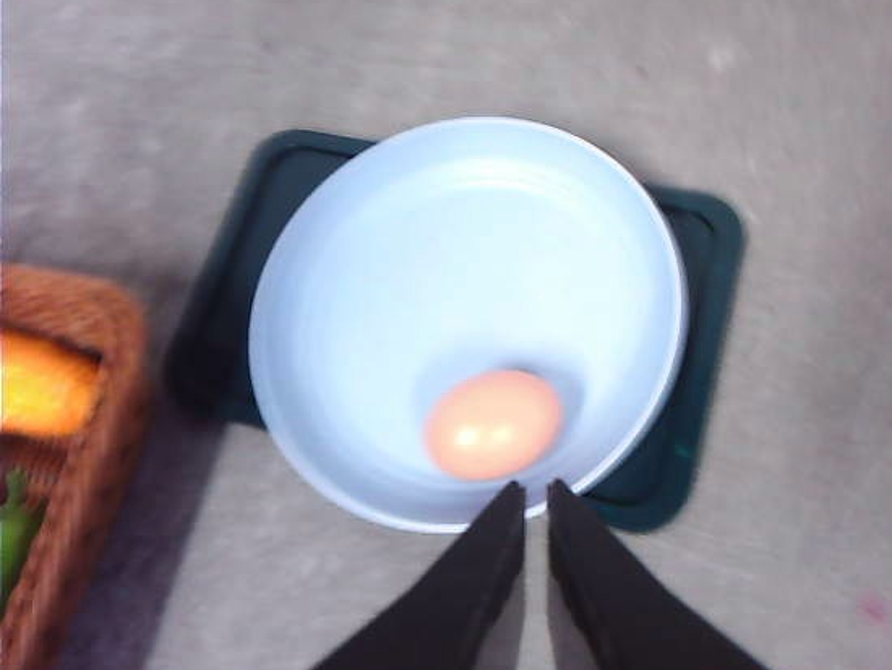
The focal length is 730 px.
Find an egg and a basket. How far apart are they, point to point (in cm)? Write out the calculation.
Egg: pixel (495, 424), depth ≈ 29.8 cm
Basket: pixel (81, 472), depth ≈ 30.3 cm
Gap in the image plane ≈ 17.1 cm
Depth gap = 30.3 - 29.8 = 0.5 cm
Distance = sqrt(gap in the image plane^2 + depth gap^2) = sqrt(17.1^2 + 0.5^2) = 17.1 cm
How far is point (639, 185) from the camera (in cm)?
33.7
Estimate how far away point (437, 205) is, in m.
0.377
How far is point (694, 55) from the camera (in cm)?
39.7
